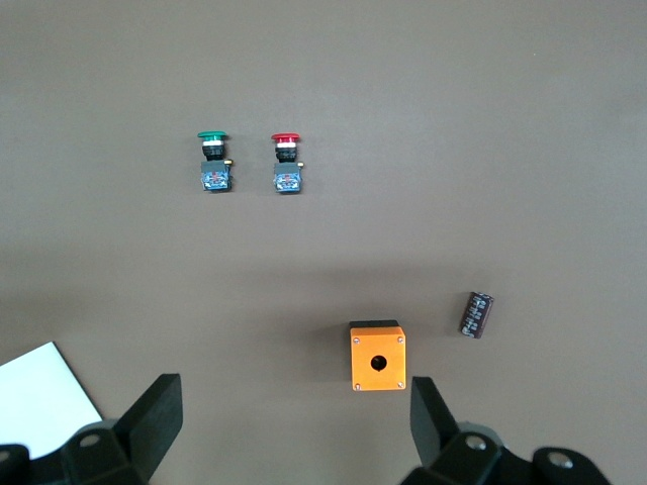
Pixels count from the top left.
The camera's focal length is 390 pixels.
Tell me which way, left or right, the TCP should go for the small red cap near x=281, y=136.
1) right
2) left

2)

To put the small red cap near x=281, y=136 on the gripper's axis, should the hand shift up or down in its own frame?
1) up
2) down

1)

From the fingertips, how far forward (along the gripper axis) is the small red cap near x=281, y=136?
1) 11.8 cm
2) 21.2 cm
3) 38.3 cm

3)

